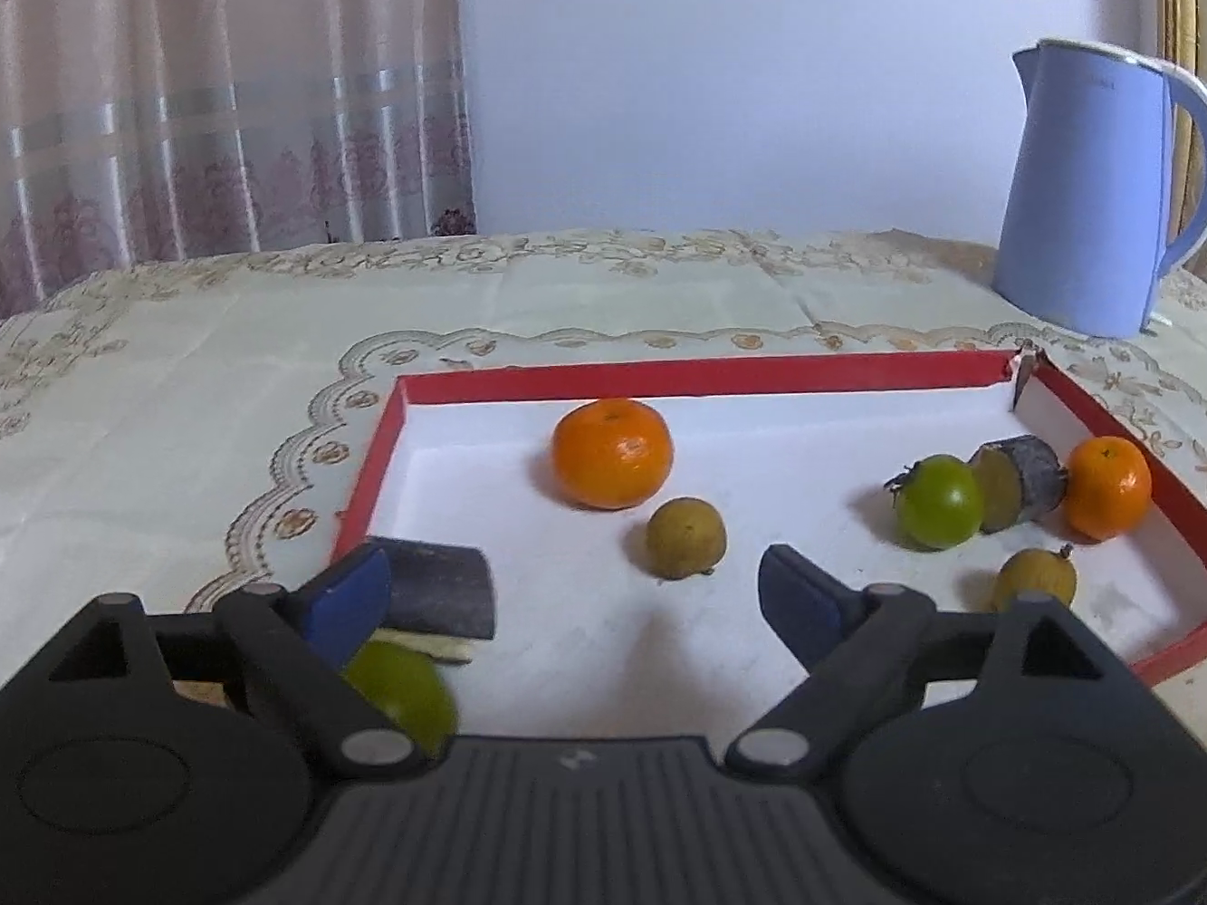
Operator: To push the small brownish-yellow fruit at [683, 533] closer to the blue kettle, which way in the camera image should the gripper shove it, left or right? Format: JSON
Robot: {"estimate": "right"}
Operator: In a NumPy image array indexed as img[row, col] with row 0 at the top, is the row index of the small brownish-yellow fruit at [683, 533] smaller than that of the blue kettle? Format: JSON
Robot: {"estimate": "no"}
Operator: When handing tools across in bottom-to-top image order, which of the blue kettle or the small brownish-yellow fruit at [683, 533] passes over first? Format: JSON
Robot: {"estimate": "the small brownish-yellow fruit"}
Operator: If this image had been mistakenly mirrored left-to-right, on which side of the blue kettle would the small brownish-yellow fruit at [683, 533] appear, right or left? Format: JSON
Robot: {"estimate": "right"}
